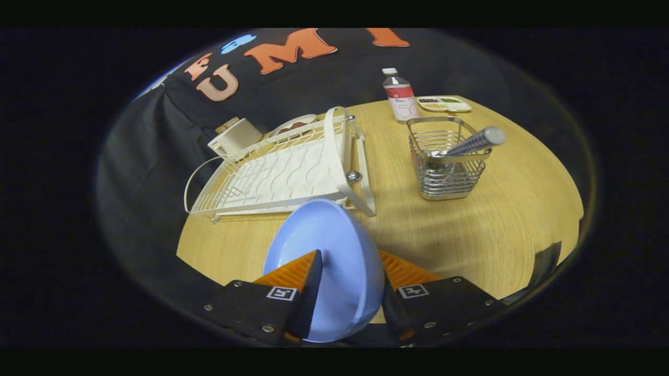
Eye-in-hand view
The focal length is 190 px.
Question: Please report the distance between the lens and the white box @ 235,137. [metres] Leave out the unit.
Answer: 0.536

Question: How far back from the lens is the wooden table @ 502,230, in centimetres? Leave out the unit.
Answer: 18.5

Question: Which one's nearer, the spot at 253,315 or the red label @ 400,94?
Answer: spot at 253,315

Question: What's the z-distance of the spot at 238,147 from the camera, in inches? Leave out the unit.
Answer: 21.7

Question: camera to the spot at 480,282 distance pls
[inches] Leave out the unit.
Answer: 6.6

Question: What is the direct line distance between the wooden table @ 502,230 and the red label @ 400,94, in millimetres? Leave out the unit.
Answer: 360

